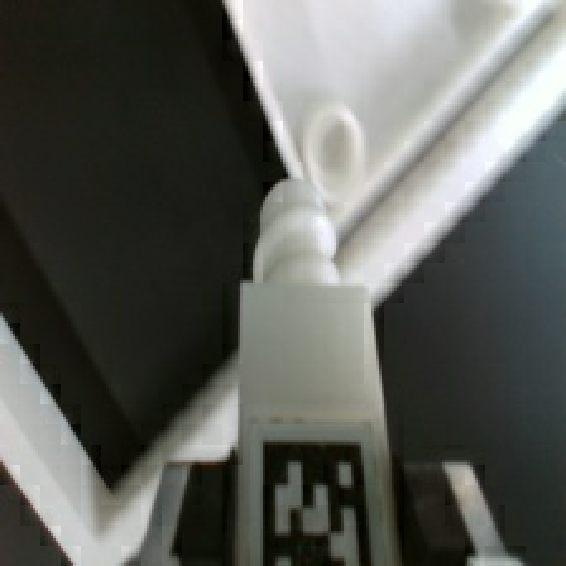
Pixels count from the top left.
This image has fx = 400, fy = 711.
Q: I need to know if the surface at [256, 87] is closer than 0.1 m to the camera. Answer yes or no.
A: No.
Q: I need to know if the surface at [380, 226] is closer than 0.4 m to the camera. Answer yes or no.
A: Yes.
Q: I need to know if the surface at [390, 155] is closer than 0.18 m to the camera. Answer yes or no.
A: No.
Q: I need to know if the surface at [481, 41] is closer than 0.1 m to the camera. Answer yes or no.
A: No.
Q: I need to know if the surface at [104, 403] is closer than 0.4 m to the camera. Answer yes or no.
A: Yes.
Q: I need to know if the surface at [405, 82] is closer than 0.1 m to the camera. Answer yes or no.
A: No.
